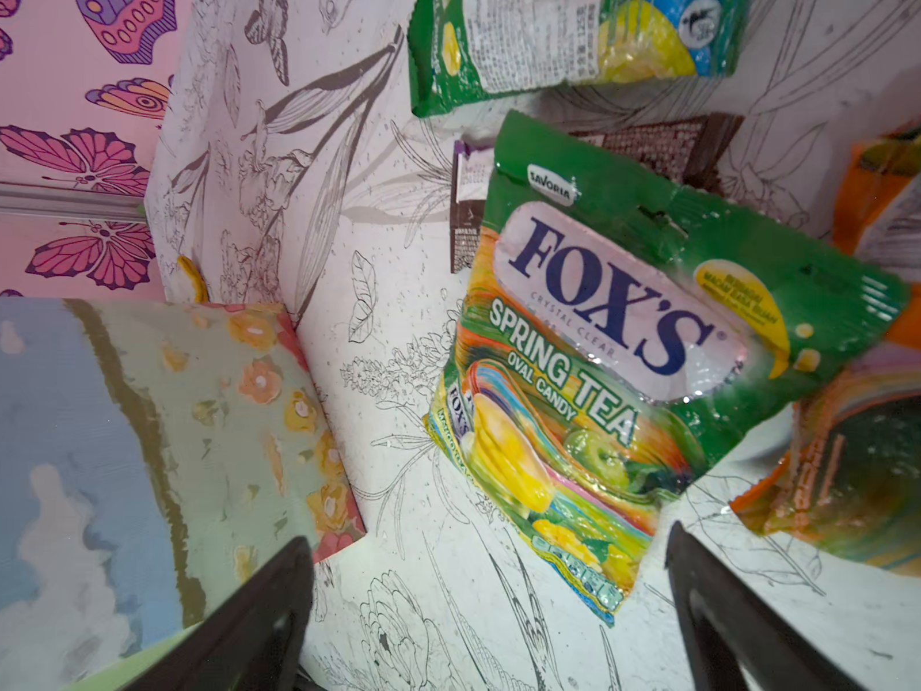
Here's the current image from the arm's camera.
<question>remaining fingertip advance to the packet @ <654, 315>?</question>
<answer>4.8 centimeters.</answer>
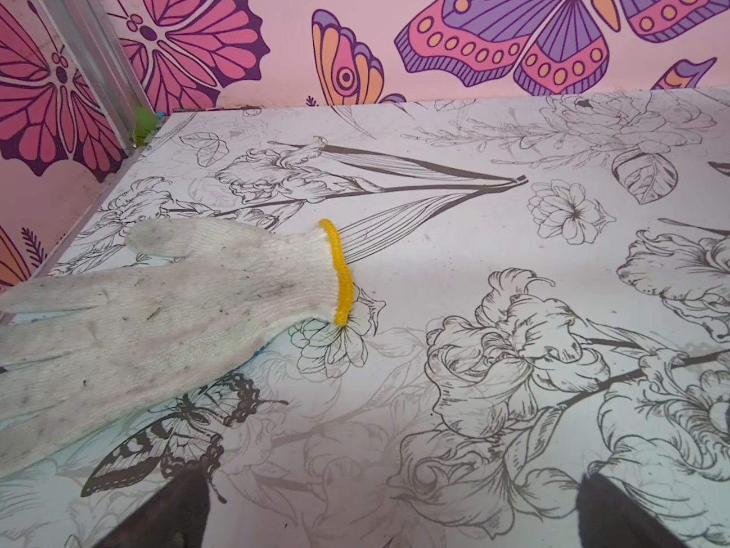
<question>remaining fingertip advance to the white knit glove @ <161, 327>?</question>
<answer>12.2 centimeters.</answer>
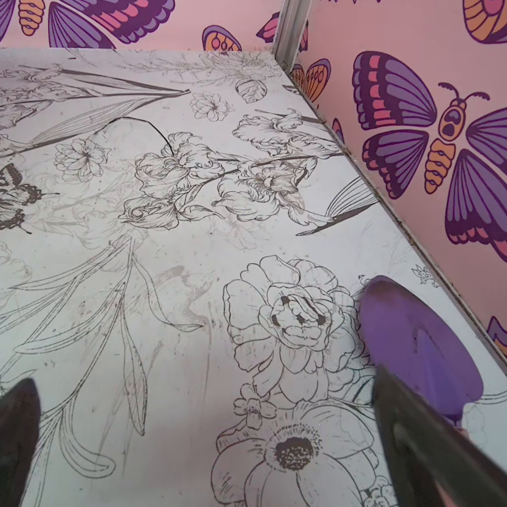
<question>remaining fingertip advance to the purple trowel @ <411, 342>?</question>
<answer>9.7 centimeters.</answer>
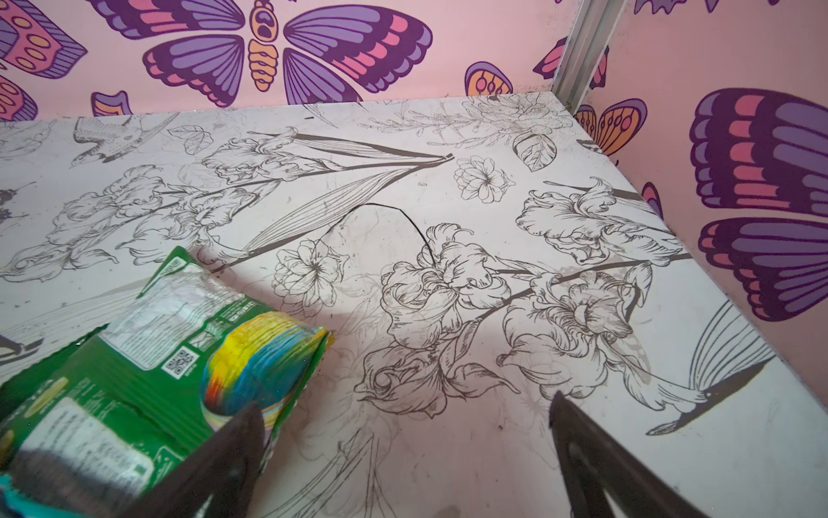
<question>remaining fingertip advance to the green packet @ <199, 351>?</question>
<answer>4.9 centimeters.</answer>
